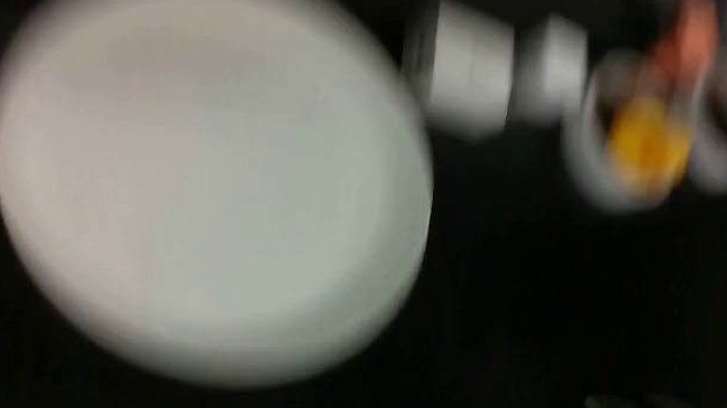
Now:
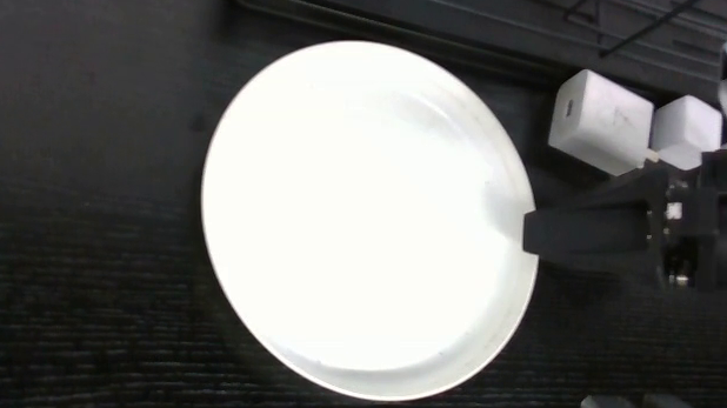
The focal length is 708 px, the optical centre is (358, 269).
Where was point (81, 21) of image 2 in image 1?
out of view
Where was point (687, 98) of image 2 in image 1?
[551, 21]
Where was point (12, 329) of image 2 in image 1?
out of view
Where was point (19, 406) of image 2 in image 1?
out of view
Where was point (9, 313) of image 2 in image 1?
out of view
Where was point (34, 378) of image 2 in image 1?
out of view
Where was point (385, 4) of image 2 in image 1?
out of view
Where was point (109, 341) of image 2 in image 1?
out of view
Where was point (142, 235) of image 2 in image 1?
out of view
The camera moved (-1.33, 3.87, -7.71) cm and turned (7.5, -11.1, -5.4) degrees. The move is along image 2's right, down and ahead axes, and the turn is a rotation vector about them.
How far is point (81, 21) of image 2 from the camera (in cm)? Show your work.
In image 1: out of view, so can't triangulate
Depth: about 36.2 cm
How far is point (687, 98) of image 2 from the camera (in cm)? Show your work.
In image 1: (551, 21)
Lens distortion: small
With the camera's turn undone = (551, 21) rotated by (-7.5, 11.1, 5.4) degrees = (718, 133)
Shift in y = 133 - 98 = 35 px
Pixels from centre = 133 - 269 = -136 px
Depth = (focal length * move down - pixels from centre * move ahead) / shift = (708 * 3.87 - (-136) * (-7.71)) / 35 = (2739.96 - 1048.56) / 35 = 1691.4 / 35 = 48.3 cm
